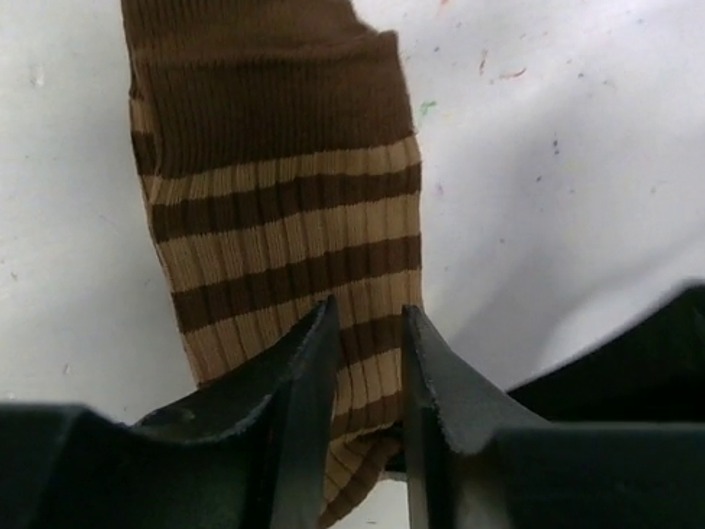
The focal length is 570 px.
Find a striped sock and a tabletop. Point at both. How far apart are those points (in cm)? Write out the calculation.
Striped sock: at (278, 187), depth ≈ 15.8 cm
Tabletop: at (624, 71), depth ≈ 25.5 cm
Gap across the image ≈ 15.1 cm
Depth gap = 25.5 - 15.8 = 9.7 cm
Straight-line distance = √(gap across the image² + depth gap²) = √(15.1² + 9.7²) = 17.9 cm
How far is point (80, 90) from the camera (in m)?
0.142
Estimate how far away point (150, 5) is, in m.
0.143
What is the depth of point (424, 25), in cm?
19.4
